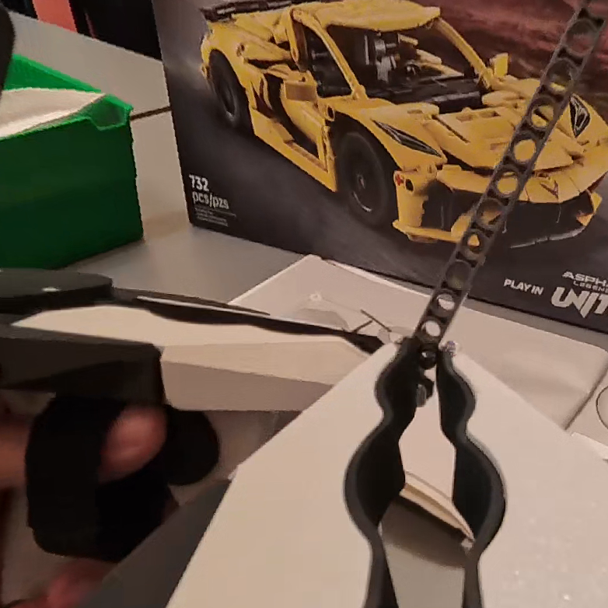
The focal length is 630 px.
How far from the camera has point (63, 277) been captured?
22.7 centimetres

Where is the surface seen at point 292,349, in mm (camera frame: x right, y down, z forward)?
(-1, 13, 163)

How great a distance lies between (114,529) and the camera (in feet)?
0.558

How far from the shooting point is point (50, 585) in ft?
0.643

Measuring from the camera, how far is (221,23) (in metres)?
0.493

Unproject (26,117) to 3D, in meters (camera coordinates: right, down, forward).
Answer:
(-0.175, -0.115, 0.502)

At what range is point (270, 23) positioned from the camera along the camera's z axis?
0.473 m

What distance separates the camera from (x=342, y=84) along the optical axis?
463 millimetres

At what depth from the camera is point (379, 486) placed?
100 millimetres

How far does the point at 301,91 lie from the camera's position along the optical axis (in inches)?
19.01

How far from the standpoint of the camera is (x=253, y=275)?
524mm
